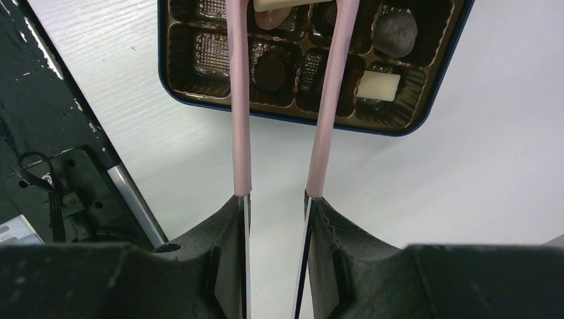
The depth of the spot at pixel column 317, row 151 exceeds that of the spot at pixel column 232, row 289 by three centimetres.
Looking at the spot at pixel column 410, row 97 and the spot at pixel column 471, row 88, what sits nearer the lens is the spot at pixel column 410, row 97.
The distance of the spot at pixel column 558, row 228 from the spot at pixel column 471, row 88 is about twenty-two centimetres.
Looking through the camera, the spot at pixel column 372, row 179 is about twenty-nine centimetres away.
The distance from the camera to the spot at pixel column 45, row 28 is twenty-two centimetres.
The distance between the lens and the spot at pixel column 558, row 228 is thirty-four centimetres.
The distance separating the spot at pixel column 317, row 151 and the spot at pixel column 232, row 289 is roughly six centimetres.
